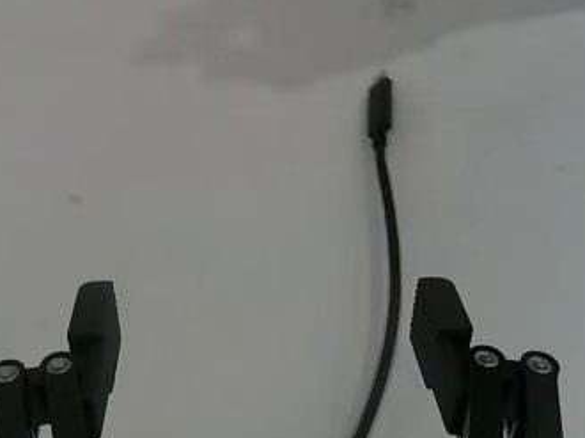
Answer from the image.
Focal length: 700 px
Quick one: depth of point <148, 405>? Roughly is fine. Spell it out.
Two hundred fifty-eight millimetres
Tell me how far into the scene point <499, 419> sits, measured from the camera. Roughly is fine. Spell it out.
One hundred thirty-nine millimetres
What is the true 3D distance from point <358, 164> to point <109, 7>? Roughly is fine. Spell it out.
One hundred eighty-six millimetres
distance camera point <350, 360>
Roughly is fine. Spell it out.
Two hundred fifty-five millimetres
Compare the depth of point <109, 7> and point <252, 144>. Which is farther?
Point <109, 7>
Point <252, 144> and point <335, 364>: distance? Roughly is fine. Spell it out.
One hundred thirteen millimetres
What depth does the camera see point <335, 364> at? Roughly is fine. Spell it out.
Two hundred fifty-five millimetres
